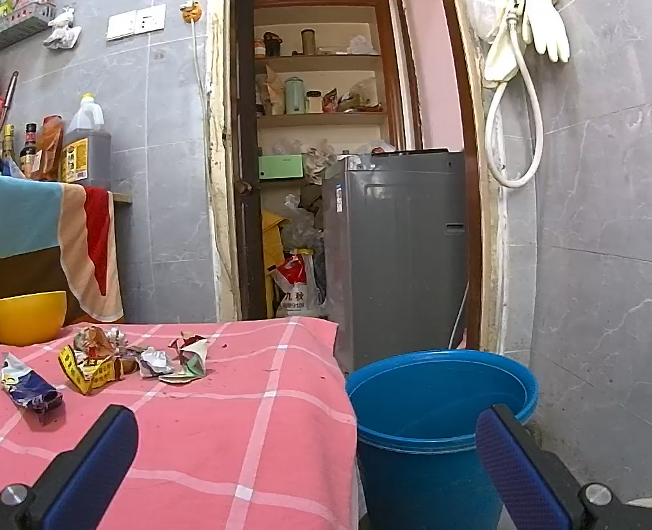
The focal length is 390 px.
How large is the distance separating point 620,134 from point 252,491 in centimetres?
85.1

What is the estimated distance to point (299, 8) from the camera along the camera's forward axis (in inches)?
80.34

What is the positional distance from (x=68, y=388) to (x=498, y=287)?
999 millimetres

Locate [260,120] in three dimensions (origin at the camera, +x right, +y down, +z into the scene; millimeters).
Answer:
(-361, -834, 2124)

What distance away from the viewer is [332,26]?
2.175 m

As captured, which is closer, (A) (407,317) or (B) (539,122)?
(B) (539,122)

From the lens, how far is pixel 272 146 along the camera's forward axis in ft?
7.180

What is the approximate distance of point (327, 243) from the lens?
171.7 cm

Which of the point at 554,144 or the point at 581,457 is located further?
the point at 554,144

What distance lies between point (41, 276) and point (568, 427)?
118.7 cm

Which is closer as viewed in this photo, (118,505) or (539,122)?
(118,505)

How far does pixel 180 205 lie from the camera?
0.910 m

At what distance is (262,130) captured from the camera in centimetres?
217.8

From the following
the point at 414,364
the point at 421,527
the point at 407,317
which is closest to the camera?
the point at 421,527

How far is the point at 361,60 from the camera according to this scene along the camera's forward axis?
2.146m

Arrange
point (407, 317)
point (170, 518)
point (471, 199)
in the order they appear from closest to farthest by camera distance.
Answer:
point (170, 518)
point (471, 199)
point (407, 317)

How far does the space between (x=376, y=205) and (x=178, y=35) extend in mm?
826

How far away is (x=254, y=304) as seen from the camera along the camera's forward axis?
178.1cm

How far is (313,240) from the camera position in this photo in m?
1.951

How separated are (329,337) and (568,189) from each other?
2.322 ft

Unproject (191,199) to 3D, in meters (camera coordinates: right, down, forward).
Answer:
(-0.325, -0.164, 0.913)

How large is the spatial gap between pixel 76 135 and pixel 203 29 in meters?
0.430

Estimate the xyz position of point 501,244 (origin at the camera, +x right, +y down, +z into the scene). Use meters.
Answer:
(0.470, -0.060, 0.981)
